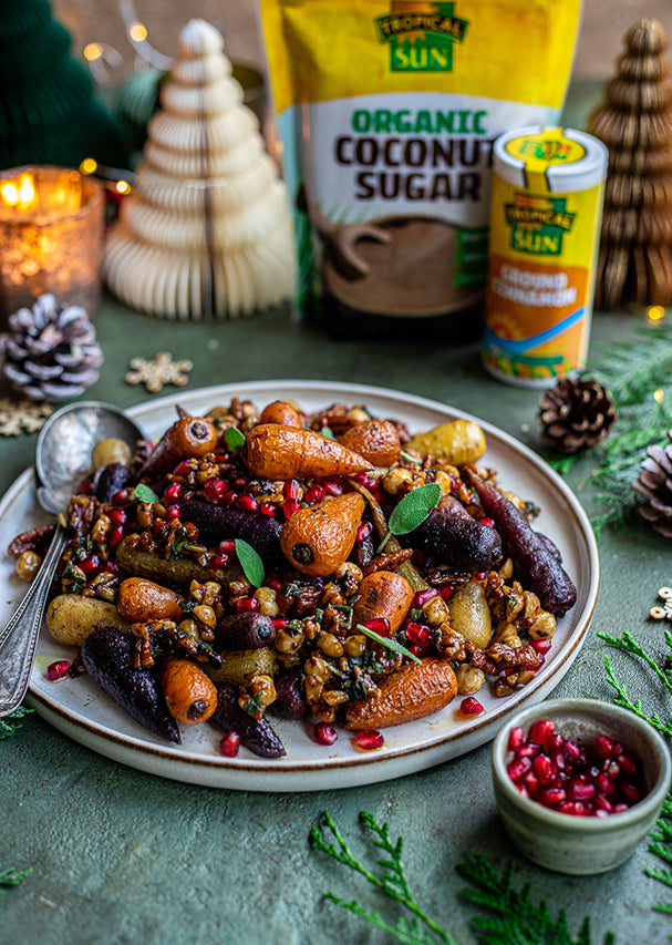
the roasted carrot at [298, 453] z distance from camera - 584 mm
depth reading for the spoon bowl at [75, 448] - 675 mm
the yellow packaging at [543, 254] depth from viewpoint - 707 mm
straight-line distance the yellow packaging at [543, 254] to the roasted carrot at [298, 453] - 192 mm
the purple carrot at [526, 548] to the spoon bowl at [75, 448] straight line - 214 mm
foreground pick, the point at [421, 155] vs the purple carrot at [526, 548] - The purple carrot at [526, 548]
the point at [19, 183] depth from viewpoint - 786 mm
